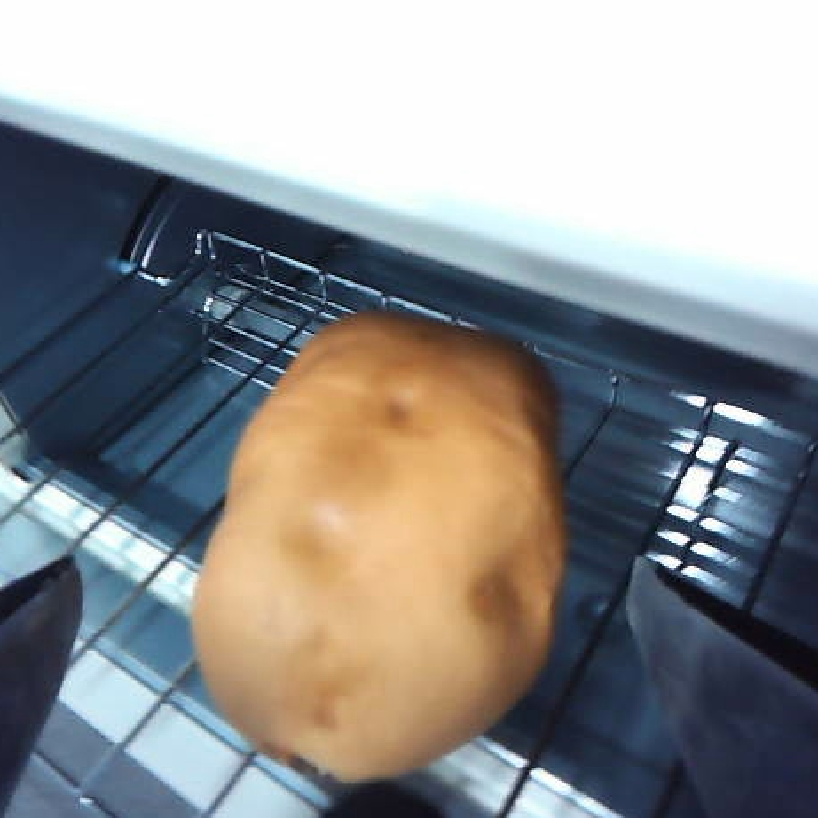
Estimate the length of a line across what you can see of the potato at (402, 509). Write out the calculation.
Real size ≈ 7.9 cm
Endpoints: (327, 773), (454, 329)
Size in the image = √((454 − 327)² + (773 − 329)²) = 462 px
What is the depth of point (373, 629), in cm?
11.6
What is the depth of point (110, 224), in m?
0.258
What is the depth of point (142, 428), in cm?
27.9
